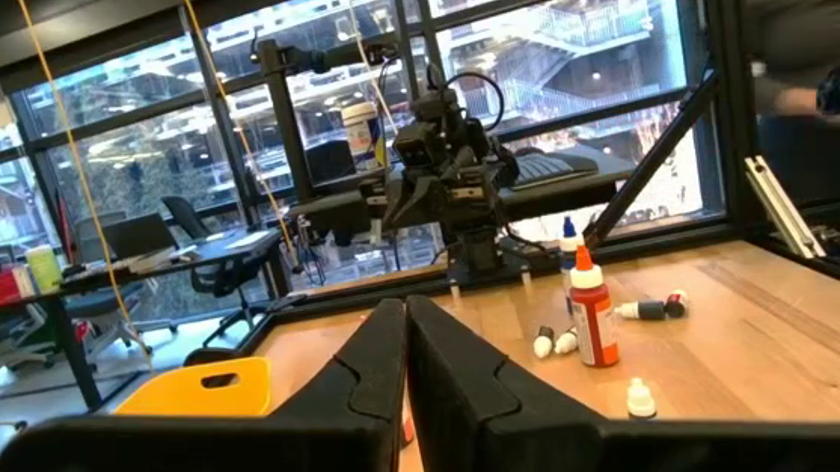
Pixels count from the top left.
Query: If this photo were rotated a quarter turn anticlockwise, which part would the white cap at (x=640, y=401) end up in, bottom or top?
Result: top
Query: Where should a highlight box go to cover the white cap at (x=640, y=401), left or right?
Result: right
